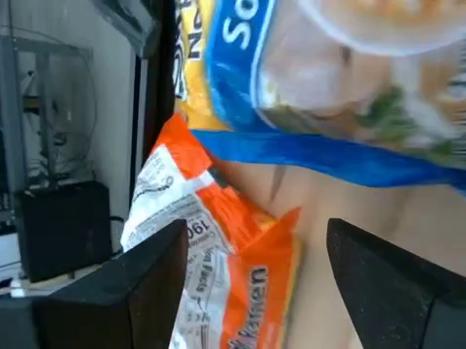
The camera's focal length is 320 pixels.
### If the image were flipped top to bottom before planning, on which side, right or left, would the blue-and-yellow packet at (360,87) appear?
Right.

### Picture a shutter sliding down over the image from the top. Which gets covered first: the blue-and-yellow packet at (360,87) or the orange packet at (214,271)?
The blue-and-yellow packet.

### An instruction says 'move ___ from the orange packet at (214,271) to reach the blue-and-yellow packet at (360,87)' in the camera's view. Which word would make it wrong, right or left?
Left.

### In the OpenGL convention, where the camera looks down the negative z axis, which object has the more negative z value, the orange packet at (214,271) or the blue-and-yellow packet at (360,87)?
The orange packet.

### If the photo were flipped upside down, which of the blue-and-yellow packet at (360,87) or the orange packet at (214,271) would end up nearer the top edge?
The orange packet.

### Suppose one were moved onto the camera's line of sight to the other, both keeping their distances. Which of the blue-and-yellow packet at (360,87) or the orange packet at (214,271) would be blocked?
The orange packet.

